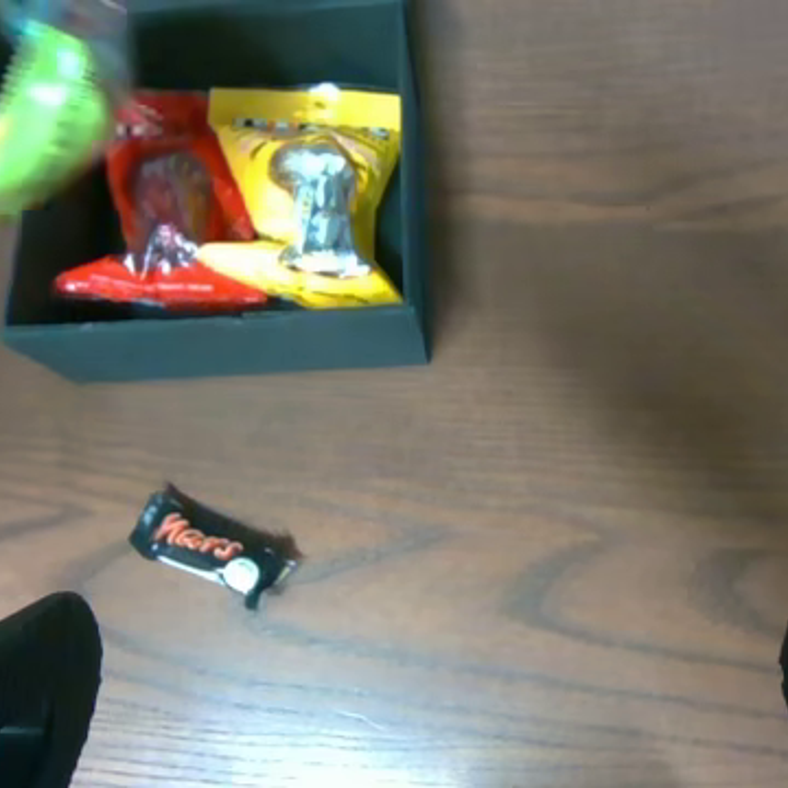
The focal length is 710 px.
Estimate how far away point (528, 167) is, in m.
0.426
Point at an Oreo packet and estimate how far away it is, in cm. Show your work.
Position in the image: (187, 537)
Edges: (143, 512), (283, 579)
Size in the image = sqrt((283 - 143)**2 + (579 - 512)**2) = 155 px
True size ~ 8.2 cm
Distance from the camera = focal length * true size / size in the image = 710 * 8.2 / 155 = 37.6 cm
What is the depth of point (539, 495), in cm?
36.8
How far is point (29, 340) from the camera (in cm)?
33.6
